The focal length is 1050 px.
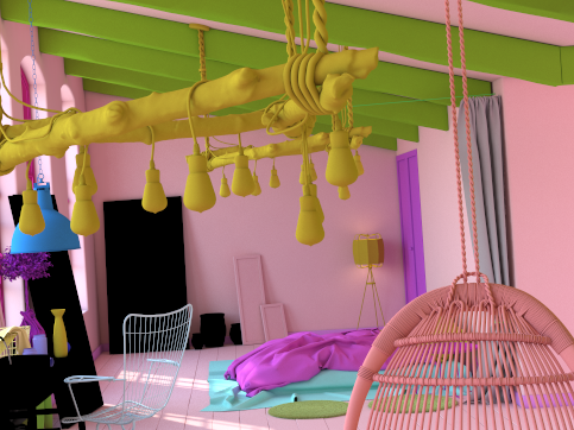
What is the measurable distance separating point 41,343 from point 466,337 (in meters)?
5.73

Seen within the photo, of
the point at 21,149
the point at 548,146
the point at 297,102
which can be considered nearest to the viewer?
the point at 297,102

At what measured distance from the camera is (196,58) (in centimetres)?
1169

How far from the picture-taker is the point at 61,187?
12.5 meters

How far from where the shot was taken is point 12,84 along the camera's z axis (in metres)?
9.95

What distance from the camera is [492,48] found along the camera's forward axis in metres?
7.80

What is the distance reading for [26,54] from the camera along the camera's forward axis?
10811mm

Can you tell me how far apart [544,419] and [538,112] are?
8.76 feet

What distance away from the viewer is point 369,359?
325cm

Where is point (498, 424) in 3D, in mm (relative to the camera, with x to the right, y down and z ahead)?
(1733, 1730, 8896)

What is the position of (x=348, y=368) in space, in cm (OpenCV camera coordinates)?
(63, 158, 1092)

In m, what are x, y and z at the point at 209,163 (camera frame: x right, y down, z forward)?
(-0.71, -0.47, 9.59)

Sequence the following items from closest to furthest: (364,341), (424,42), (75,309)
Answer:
1. (424,42)
2. (75,309)
3. (364,341)

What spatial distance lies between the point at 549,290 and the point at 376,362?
21.7 ft

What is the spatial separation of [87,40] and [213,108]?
345 inches

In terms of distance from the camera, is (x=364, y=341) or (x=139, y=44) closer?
(x=139, y=44)

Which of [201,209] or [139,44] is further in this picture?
[139,44]

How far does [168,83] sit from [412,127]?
10.5ft

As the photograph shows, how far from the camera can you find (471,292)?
3.31 m

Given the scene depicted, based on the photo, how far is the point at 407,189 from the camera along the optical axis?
14787 millimetres

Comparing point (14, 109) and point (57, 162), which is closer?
point (14, 109)

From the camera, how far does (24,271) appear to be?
27.1 feet

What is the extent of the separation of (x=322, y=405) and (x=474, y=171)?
2.58 meters
